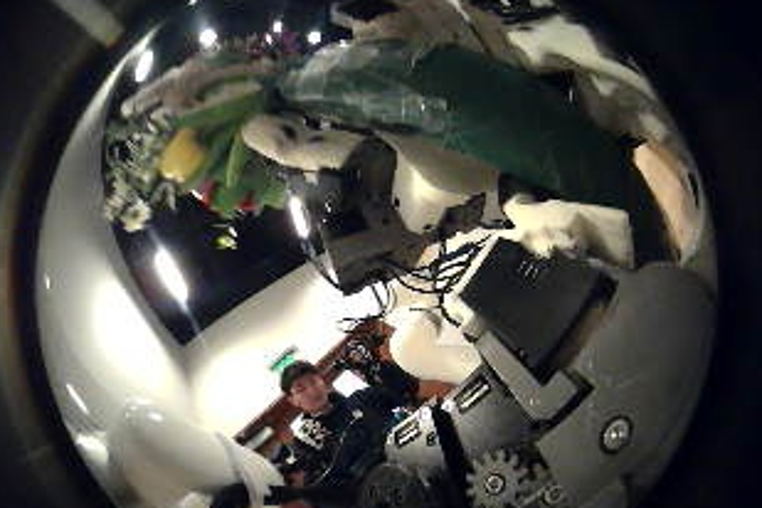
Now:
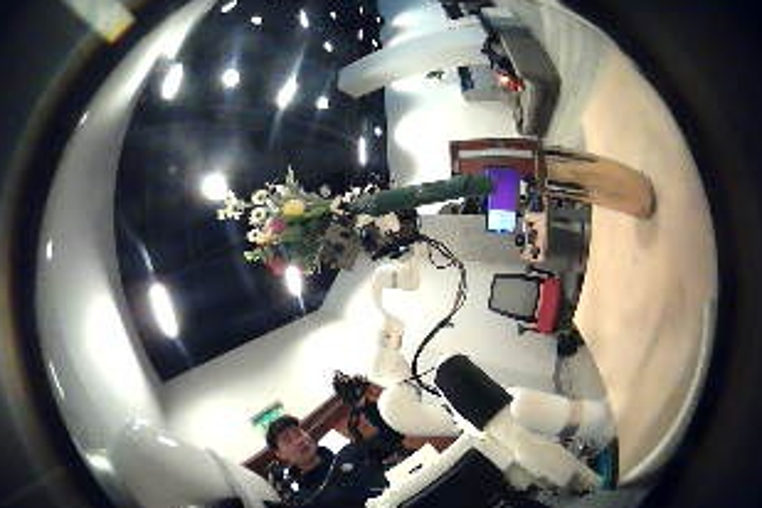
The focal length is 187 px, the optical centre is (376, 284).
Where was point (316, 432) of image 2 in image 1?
[331, 375]
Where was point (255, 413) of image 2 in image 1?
[272, 359]
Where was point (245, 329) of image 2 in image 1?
[256, 278]
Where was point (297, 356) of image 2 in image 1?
[309, 299]
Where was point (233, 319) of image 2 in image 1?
[242, 270]
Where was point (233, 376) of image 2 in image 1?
[248, 326]
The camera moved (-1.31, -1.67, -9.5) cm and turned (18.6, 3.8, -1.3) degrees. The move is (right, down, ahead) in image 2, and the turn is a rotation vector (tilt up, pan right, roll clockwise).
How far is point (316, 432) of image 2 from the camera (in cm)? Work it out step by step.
In image 1: (331, 375)
Lens distortion: too large to triangulate
Depth ~ 144.4 cm
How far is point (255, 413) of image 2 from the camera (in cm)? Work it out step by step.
In image 1: (272, 359)
Lens distortion: too large to triangulate
Depth ~ 128.9 cm
